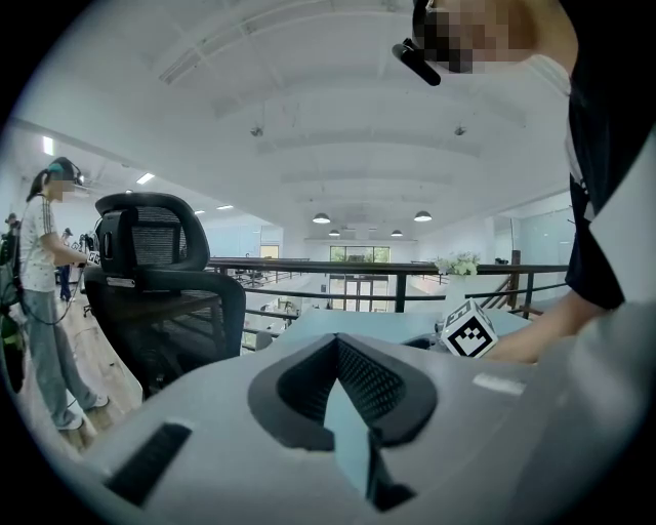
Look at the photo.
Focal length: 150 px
<question>How far is point x=459, y=325 from me, looking through this camera? Measure in metres. No need to be exact. Answer in JSON.</question>
<answer>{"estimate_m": 0.2}</answer>
<question>Is point x=285, y=173 more distant from the camera than 2m? Answer in JSON.</question>
<answer>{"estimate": true}</answer>
<question>Does point x=335, y=280 lie beyond 19m of the camera? Answer in JSON.</question>
<answer>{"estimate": false}</answer>
<question>Please verify whether the lens is less than 7m from point x=331, y=137. Answer in JSON.</question>
<answer>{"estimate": true}</answer>
